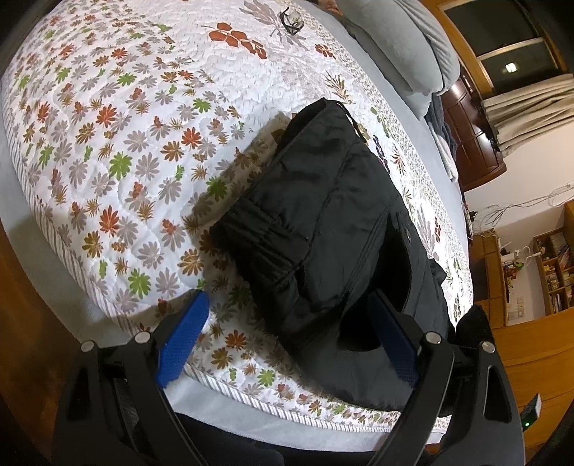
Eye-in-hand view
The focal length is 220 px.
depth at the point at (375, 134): 38.5 cm.
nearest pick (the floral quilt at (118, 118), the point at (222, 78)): The floral quilt at (118, 118).
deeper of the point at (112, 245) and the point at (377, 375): The point at (377, 375).
